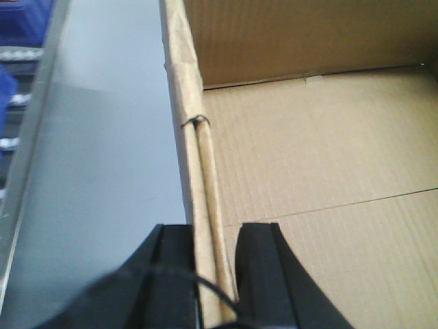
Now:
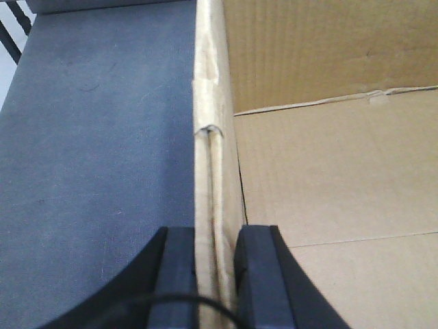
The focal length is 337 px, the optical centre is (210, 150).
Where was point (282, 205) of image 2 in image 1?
[232, 189]
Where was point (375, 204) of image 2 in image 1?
[315, 182]
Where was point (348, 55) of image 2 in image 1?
[290, 37]
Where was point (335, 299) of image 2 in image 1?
hidden
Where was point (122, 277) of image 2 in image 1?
on the gripper
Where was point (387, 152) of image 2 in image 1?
[324, 131]
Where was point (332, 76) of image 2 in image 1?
[274, 58]
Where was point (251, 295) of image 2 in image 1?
on the gripper
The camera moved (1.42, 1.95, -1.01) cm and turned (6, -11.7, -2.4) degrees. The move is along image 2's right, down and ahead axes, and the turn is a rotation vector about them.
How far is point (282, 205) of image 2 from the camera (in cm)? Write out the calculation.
In image 1: (232, 189)
Lens distortion: small
With the camera's turn undone = (232, 189) rotated by (-6, 11.7, 2.4) degrees = (302, 230)
Shift in y = 230 - 205 = 25 px
Pixels from centre = 230 - 150 = 80 px
Depth = (focal length * move down - pixels from centre * move ahead) / shift = (337 * 1.95 - 80 * (-1.01)) / 25 = (657.15 - (-80.8)) / 25 = 737.95 / 25 = 29.5 cm
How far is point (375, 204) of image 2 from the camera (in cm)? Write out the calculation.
In image 1: (315, 182)
Lens distortion: small
With the camera's turn undone = (315, 182) rotated by (-6, 11.7, 2.4) degrees = (397, 229)
Shift in y = 229 - 204 = 25 px
Pixels from centre = 229 - 150 = 79 px
Depth = (focal length * move down - pixels from centre * move ahead) / shift = (337 * 1.95 - 79 * (-1.01)) / 25 = (657.15 - (-79.79)) / 25 = 736.94 / 25 = 29.5 cm
